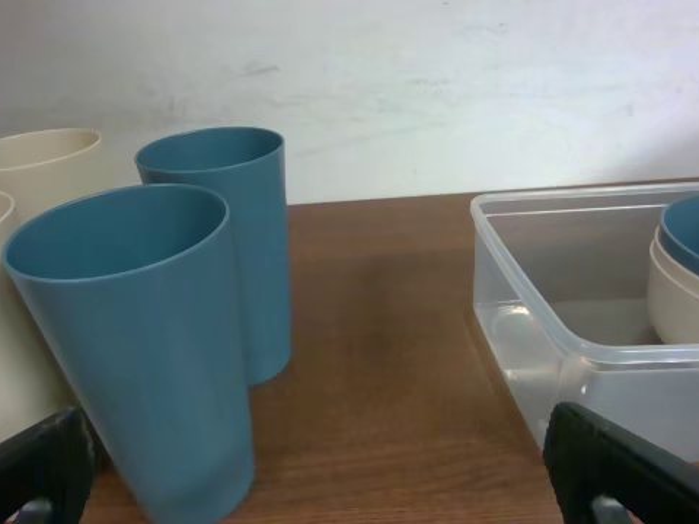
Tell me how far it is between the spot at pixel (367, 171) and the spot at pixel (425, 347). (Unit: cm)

31.9 cm

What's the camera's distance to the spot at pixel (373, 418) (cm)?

31.3 cm

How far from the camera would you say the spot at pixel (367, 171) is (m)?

0.630 m

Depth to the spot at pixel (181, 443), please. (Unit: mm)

211 mm

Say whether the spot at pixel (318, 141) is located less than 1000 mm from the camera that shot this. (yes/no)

yes

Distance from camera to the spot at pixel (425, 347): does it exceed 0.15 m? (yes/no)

yes

